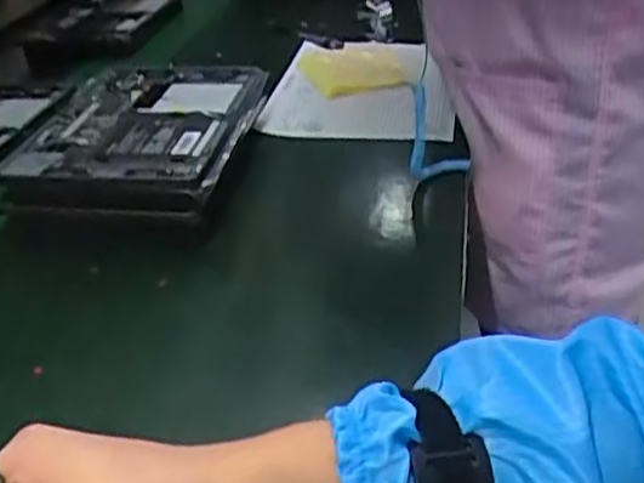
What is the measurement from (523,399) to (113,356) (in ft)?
1.010

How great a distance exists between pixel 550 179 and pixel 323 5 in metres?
0.418

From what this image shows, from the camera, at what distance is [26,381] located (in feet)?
1.652

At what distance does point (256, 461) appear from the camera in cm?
31.1

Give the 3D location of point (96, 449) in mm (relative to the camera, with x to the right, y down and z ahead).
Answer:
(-89, 82, 307)

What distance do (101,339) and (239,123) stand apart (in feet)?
0.739

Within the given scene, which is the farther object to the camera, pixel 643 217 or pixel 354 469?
pixel 643 217

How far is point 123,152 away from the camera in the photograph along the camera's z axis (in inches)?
24.32

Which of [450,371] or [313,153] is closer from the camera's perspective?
[450,371]

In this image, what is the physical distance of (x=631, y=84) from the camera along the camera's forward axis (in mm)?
611

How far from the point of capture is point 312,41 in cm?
89.3

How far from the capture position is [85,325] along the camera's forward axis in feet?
1.772

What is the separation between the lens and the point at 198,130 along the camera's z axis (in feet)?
2.057

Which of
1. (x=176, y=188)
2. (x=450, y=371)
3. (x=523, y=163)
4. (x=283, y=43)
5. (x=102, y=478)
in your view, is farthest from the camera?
(x=283, y=43)

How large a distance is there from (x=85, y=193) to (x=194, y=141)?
0.094 m

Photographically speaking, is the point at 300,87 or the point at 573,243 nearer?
the point at 573,243

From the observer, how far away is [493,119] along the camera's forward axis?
0.637 meters

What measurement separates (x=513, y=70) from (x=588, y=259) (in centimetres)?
20.4

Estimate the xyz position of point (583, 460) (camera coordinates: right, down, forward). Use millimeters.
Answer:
(113, 95, 325)

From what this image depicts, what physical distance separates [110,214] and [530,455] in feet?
1.229

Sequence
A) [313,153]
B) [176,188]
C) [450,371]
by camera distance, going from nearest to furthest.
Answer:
1. [450,371]
2. [176,188]
3. [313,153]

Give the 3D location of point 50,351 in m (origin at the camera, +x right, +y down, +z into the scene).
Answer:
(-0.183, 0.074, 0.525)

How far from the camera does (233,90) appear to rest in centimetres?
71.9
